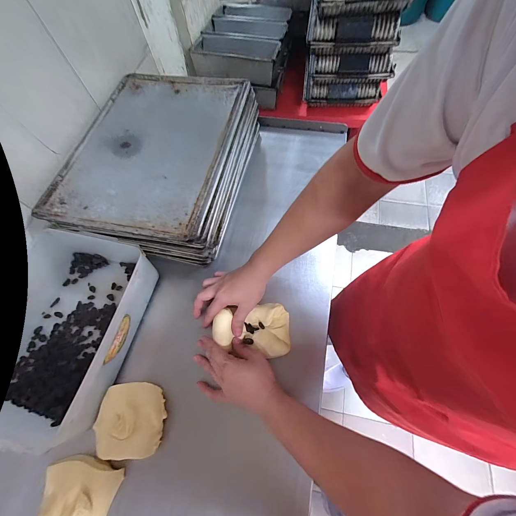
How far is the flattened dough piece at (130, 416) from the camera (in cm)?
42.4
